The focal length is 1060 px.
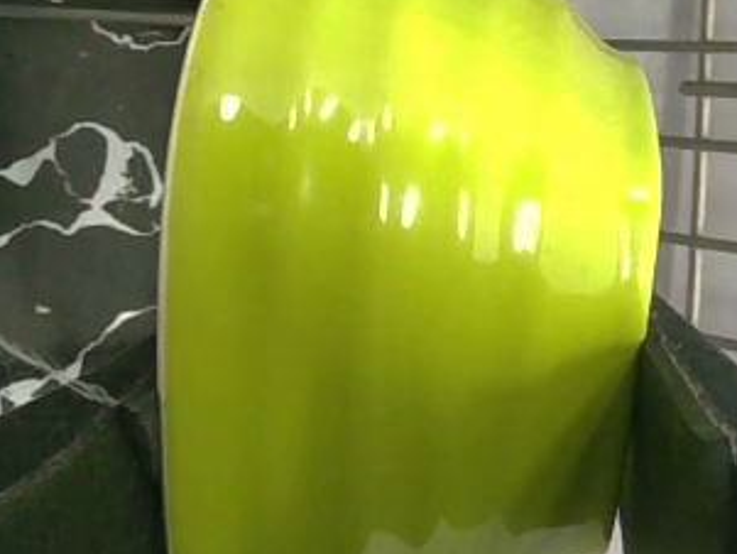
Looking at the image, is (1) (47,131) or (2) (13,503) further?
(1) (47,131)

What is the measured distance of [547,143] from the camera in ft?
0.374

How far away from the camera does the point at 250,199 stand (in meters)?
0.102

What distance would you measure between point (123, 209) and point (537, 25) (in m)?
0.163

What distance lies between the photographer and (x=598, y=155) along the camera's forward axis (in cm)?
11.9

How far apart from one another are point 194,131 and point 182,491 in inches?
1.34

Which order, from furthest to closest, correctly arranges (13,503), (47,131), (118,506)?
1. (47,131)
2. (118,506)
3. (13,503)

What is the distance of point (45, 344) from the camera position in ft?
0.849

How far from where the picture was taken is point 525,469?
0.115 meters

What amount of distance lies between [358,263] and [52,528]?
3.6 cm

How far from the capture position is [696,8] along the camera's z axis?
0.302 m

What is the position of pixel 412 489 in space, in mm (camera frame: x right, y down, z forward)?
(5, 21, 110)

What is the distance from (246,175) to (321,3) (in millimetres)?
20

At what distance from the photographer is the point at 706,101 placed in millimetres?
302

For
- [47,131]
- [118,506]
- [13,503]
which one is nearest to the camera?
[13,503]

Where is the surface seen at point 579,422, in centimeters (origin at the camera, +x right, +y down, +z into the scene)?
(2.3, 1.6, 11.7)

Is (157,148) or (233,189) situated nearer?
(233,189)

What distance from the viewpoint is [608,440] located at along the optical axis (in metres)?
0.120

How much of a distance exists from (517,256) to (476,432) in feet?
0.061

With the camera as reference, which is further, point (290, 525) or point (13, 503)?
point (290, 525)

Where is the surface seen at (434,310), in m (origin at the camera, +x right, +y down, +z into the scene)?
(0.007, 0.003, 0.107)

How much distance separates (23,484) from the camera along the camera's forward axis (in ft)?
0.269
